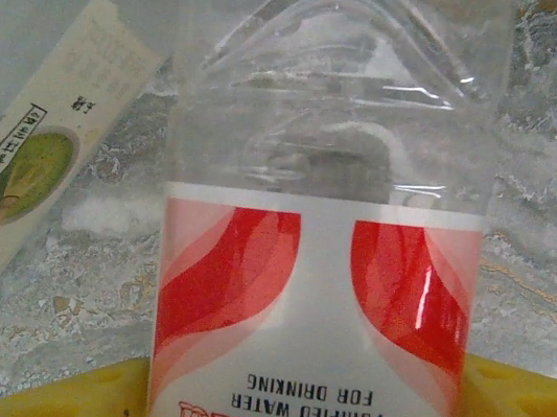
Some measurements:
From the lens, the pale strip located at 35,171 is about 9.3 cm away.
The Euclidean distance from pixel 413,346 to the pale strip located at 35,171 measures 8.7 cm.
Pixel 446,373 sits 6.8 cm from the camera.
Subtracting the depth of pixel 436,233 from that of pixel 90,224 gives 6.1 cm.
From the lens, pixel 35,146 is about 8.9 cm away.
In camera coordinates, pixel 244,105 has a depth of 12.3 cm.
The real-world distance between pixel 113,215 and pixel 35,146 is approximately 4.1 cm.
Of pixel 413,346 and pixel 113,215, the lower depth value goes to pixel 413,346.
